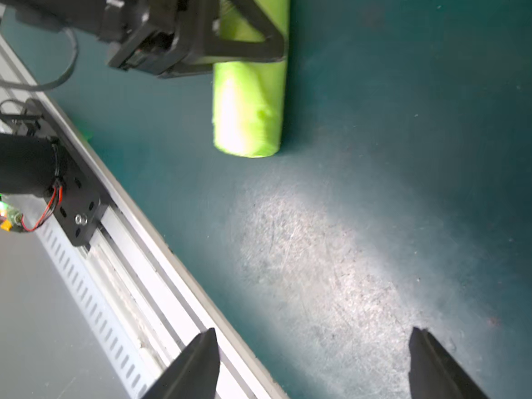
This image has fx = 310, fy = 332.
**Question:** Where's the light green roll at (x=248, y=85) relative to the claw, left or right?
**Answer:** Left, judging by the image.

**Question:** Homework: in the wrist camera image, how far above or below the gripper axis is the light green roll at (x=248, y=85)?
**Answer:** Estimate: 0.045m up.

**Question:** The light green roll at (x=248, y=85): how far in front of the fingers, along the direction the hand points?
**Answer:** Around 0.167m to go.

